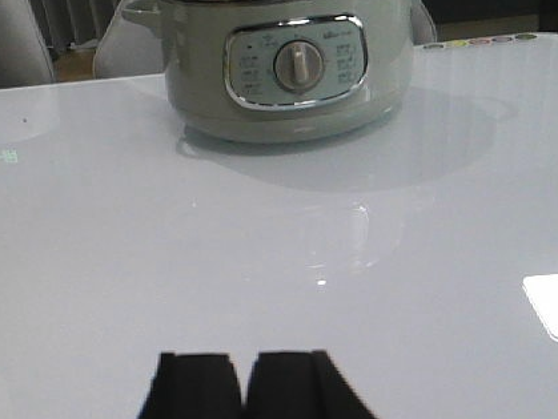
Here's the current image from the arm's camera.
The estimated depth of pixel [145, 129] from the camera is 68.9cm.
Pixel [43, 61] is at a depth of 88.0cm.
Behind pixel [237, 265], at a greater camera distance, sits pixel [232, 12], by 9.8cm.
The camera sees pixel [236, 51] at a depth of 54.7cm.
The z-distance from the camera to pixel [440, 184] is 52.7cm.
